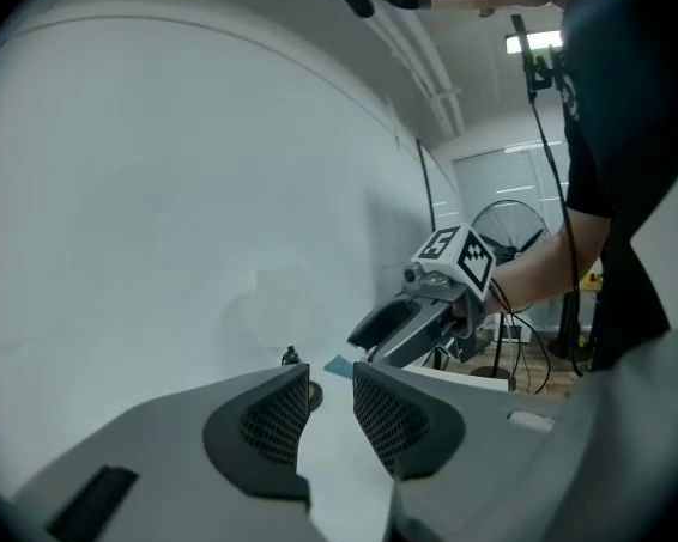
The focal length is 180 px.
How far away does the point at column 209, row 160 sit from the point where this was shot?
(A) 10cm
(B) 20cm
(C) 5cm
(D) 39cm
D
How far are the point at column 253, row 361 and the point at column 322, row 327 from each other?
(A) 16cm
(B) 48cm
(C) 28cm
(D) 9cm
C
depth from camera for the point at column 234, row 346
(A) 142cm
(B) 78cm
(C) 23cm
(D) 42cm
D
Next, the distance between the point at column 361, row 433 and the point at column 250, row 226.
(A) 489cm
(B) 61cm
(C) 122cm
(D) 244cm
B
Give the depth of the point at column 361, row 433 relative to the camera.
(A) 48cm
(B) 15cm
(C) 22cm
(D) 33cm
D
